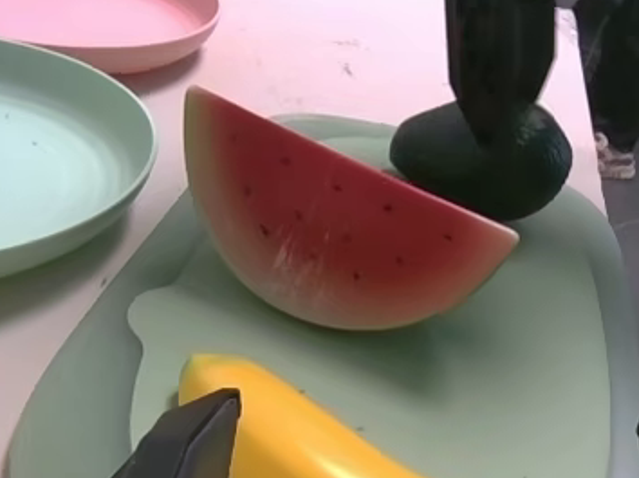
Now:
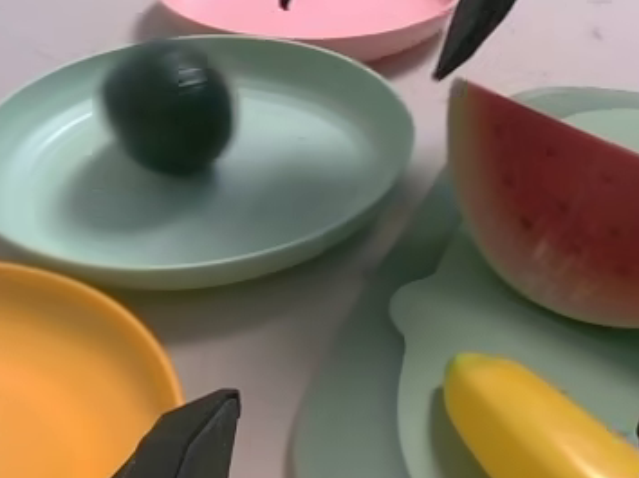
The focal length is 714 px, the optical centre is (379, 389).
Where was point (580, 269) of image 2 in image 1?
[317, 275]
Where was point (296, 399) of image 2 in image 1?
[18, 407]
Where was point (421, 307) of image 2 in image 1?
[161, 313]
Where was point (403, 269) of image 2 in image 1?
[144, 276]
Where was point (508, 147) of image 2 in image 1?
[243, 154]
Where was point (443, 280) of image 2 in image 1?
[186, 287]
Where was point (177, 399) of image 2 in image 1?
out of view
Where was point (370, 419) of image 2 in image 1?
[101, 424]
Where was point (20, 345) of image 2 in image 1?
out of view
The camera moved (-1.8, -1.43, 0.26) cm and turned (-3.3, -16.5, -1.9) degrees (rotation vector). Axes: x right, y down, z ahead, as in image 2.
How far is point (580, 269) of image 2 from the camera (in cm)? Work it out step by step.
In image 1: (317, 275)
Lens distortion: small
Without the rotation = (317, 275) rotated by (3.3, 16.5, 1.9) degrees = (530, 231)
Shift in x = 530 - 580 = -50 px
Pixels from centre = 530 - 379 = 151 px
Depth = (focal length * move right - pixels from centre * move ahead) / shift = (714 * (-1.8) - 151 * 0.26) / (-50) = (-1285.2 - 39.26) / (-50) = -1324.46 / (-50) = 26.5 cm
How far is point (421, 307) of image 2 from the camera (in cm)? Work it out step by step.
In image 1: (161, 313)
Lens distortion: small
Without the rotation = (161, 313) rotated by (3.3, 16.5, 1.9) degrees = (375, 271)
Shift in x = 375 - 421 = -46 px
Pixels from centre = 375 - 379 = -4 px
Depth = (focal length * move right - pixels from centre * move ahead) / shift = (714 * (-1.8) - (-4) * 0.26) / (-46) = (-1285.2 - (-1.04)) / (-46) = -1284.16 / (-46) = 27.9 cm
